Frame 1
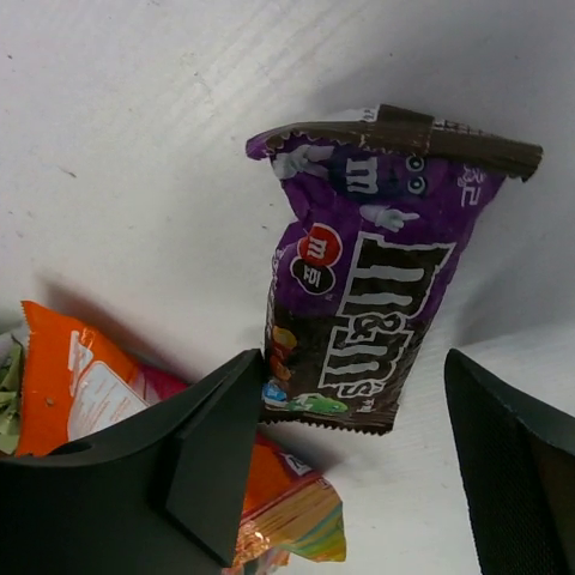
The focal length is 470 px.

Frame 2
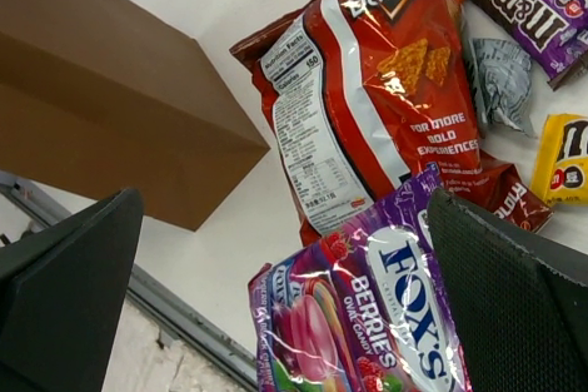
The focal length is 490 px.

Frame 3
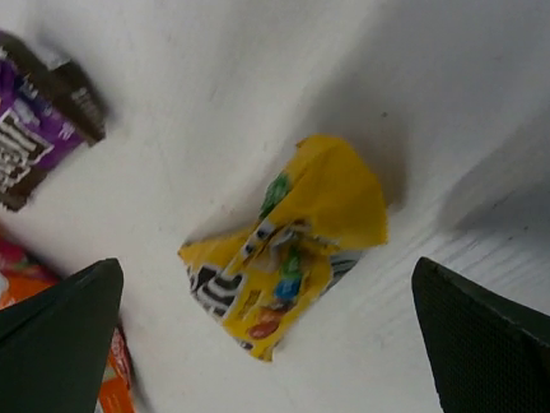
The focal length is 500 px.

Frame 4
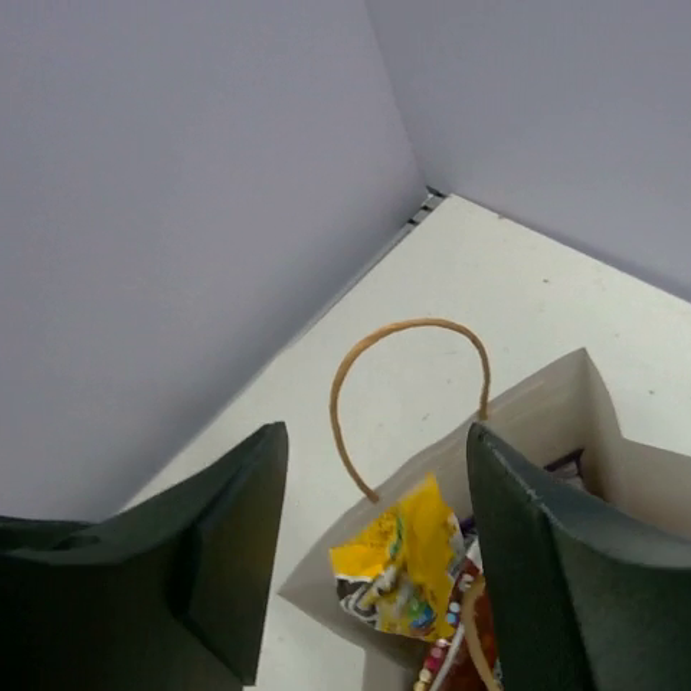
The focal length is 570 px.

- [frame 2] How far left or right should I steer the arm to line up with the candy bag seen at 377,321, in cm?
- Roughly 5.6 cm right for the candy bag seen at 377,321.
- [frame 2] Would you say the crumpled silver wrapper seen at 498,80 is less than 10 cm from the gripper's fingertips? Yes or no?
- No.
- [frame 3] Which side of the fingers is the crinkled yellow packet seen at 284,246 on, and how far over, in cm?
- Around 0.6 cm right.
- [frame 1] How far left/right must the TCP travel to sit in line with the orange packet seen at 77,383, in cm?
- Estimate: 11.0 cm left.
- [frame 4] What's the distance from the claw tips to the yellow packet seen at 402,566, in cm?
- That's about 17.5 cm.
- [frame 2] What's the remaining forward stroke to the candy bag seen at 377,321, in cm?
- About 1.7 cm, forward only.
